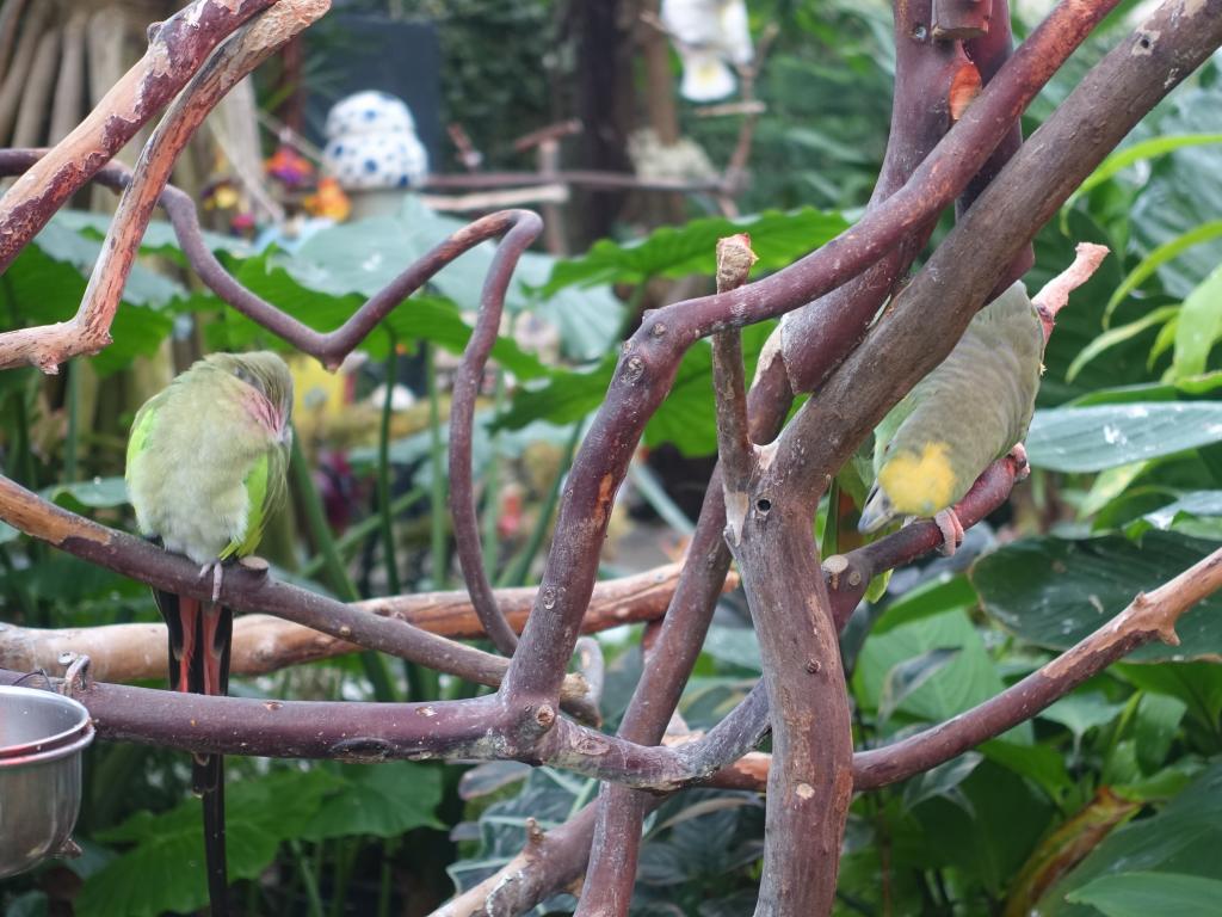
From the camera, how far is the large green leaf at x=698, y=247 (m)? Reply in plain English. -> It's about 2.0 m away.
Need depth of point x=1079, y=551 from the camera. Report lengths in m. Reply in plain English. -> It's about 1.7 m away.
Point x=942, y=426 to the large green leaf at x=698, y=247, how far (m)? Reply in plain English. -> 0.7 m
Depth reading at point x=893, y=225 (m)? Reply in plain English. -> Estimated at 1.2 m.
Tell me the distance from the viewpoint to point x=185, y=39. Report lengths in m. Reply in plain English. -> 1.2 m, roughly.
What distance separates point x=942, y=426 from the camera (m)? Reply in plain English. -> Close to 1.4 m.
